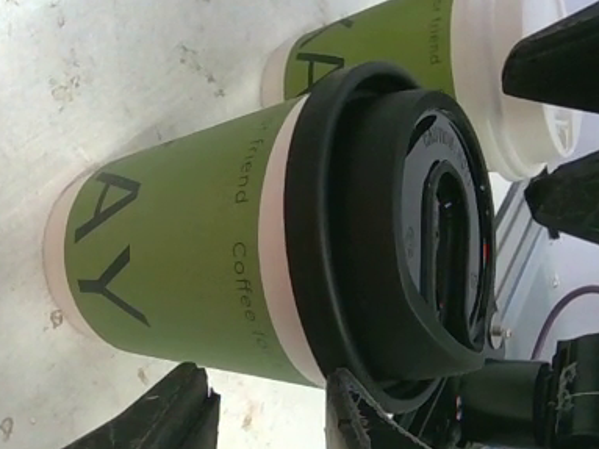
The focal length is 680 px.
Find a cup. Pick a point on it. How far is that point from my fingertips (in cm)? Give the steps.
Where the fingertips would meet: pixel (265, 379), depth ≈ 14.9 cm
Cup: pixel (266, 251), depth ≈ 14.7 cm
Forward = object depth - fingertip depth = 14.7 - 14.9 = -0.2 cm
Right of the fingertips ≈ 0.0 cm
Down from the fingertips ≈ -2.8 cm
Distance = sqrt(forward^2 + right^2 + down^2) = sqrt((-0.2)^2 + 0.0^2 + (-2.8)^2) = 2.8 cm
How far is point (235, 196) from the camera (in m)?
0.15
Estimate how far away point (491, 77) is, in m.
0.24
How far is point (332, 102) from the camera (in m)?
0.15
